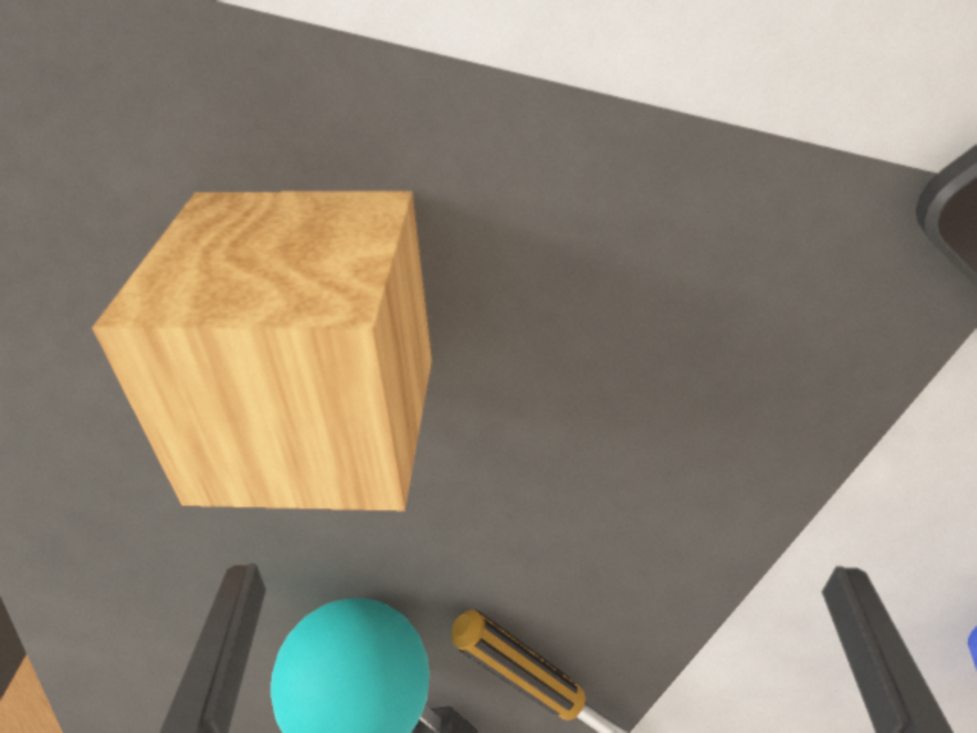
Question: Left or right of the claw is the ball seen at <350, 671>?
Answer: left

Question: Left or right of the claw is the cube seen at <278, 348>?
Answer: left

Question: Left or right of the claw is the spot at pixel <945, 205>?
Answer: right

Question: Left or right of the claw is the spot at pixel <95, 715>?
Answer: left

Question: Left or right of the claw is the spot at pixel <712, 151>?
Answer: right

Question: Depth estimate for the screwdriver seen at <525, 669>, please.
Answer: 28.4 cm

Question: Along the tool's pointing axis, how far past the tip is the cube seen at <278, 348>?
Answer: 2.5 cm

